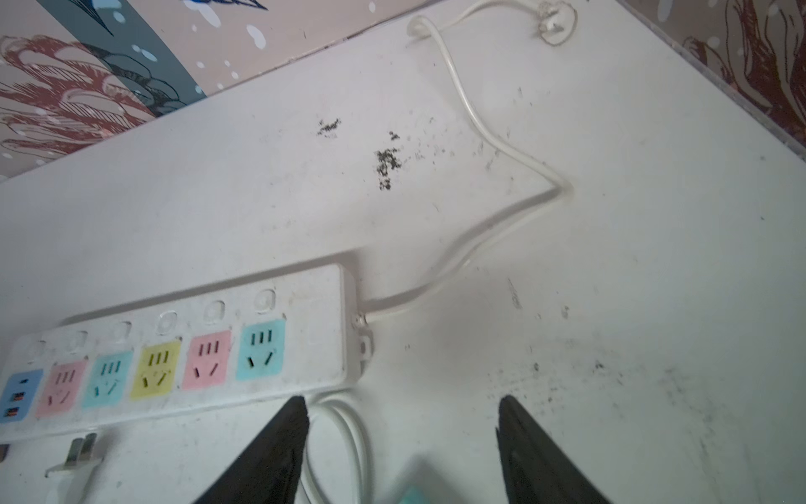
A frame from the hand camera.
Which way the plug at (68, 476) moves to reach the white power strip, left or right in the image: right.
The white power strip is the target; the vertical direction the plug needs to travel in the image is up.
